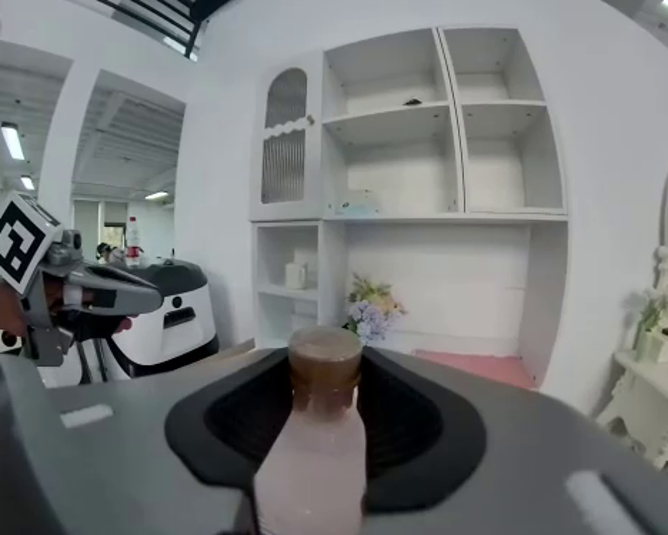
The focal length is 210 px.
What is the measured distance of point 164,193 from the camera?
4.34 metres

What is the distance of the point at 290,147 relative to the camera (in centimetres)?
64.1

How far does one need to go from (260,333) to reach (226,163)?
0.99 meters

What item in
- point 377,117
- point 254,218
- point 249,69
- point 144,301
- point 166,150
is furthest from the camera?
point 166,150

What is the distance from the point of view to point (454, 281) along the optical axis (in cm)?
72.9

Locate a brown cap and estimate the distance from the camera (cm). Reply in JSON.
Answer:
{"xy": [326, 371], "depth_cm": 9.1}

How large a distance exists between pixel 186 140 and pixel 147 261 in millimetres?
1098

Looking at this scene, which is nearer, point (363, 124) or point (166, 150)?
point (363, 124)

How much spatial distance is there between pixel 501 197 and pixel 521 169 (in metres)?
0.13

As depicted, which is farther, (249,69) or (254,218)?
(249,69)

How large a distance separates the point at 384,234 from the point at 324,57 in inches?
27.48

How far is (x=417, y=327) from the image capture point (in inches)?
31.54

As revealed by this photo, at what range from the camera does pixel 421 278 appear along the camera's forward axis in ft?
2.55

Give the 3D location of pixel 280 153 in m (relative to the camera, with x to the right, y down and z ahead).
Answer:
(-0.183, -0.386, 0.659)

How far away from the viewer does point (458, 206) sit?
0.49 meters

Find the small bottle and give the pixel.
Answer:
[310, 457]

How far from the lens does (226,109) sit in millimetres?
1087

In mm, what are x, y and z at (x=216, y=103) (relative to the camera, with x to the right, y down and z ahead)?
(-819, -1116, 1127)

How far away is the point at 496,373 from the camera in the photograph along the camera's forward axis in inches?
22.71
